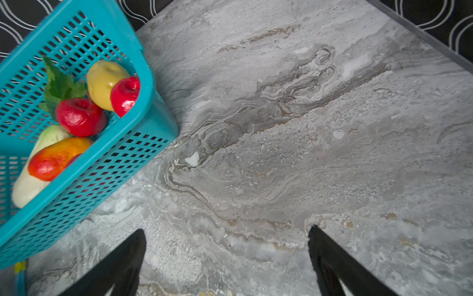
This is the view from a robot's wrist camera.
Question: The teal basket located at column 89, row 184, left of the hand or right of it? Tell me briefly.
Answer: Left!

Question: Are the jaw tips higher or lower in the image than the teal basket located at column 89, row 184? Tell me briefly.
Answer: The jaw tips are lower in the image.

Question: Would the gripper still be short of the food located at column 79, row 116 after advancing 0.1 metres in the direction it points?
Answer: Yes

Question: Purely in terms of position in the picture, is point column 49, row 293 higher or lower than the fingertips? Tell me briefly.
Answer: Point column 49, row 293 is lower in the picture.

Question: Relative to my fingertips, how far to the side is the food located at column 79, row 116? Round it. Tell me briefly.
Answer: Probably 0.22 metres left.

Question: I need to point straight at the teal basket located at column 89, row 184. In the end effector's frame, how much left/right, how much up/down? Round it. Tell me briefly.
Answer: It's 0.16 metres left and 0.04 metres down.

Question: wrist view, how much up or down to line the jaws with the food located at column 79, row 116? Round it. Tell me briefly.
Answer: Target offset 0.01 metres up.

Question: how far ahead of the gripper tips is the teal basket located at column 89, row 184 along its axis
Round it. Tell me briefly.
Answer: Approx. 0.09 metres.

